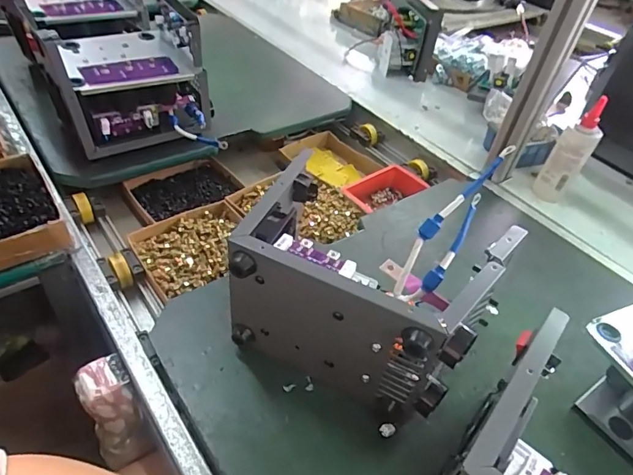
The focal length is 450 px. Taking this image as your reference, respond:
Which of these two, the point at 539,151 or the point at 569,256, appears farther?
the point at 539,151

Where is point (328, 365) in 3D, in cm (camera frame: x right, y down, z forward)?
(1.2, 12.7, 45.0)

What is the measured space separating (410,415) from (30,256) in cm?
48.1

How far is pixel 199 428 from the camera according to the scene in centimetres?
42.7

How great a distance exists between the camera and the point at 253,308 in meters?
0.46

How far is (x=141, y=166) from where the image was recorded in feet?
2.36

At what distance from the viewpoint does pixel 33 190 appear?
23.79 inches

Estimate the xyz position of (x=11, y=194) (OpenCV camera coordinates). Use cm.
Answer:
(-40.6, -5.7, 60.1)

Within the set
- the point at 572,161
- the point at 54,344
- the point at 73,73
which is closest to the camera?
the point at 73,73

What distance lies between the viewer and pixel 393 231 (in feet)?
2.15

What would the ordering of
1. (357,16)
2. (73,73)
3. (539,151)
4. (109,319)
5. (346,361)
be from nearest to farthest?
1. (346,361)
2. (109,319)
3. (73,73)
4. (539,151)
5. (357,16)

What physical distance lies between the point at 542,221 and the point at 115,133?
2.290 feet

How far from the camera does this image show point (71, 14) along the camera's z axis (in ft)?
2.66

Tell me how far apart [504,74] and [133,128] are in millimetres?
732

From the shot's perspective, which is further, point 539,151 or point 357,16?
point 357,16

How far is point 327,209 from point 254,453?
40.6 centimetres

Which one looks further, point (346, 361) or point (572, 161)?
point (572, 161)

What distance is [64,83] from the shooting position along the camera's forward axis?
0.62 m

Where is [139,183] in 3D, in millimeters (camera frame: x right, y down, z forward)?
(-300, -91, 765)

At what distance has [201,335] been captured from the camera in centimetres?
50.7

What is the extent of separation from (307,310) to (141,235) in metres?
0.35

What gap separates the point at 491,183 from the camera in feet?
2.57

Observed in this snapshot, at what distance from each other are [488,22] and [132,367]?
5.241ft
